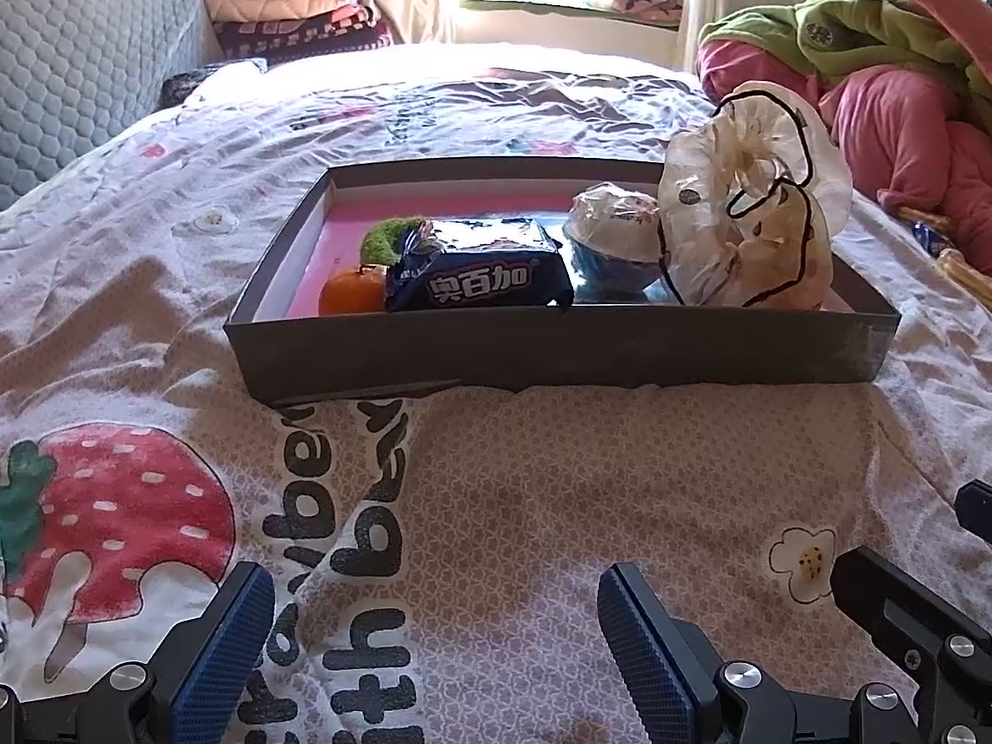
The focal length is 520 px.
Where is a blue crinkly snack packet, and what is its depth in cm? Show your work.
Pixel: (479, 274)
Edges: (390, 266), (563, 261)
Size in pixels = sqrt((563 - 390)**2 + (266 - 261)**2) = 173 px
True size ~ 6.0 cm
Distance = focal length * true size / size in pixels = 520 * 6.0 / 173 = 18.0 cm
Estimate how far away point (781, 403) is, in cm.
18.1
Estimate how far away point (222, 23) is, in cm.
129.1
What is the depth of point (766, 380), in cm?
19.4
